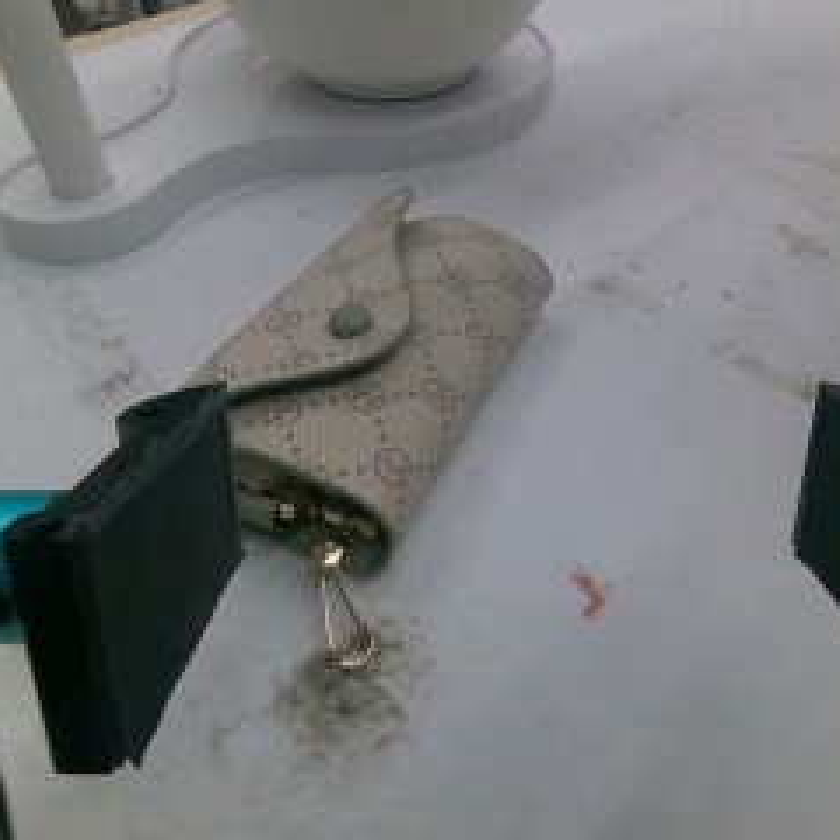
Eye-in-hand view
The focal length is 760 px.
- Looking at the gripper camera image, is the beige patterned key pouch wider than 1 inch? Write 1 for yes and 0 for no.
= 1
- Which way in the image, up or down, should the robot move the gold clip to put it at the beige patterned key pouch?
= up
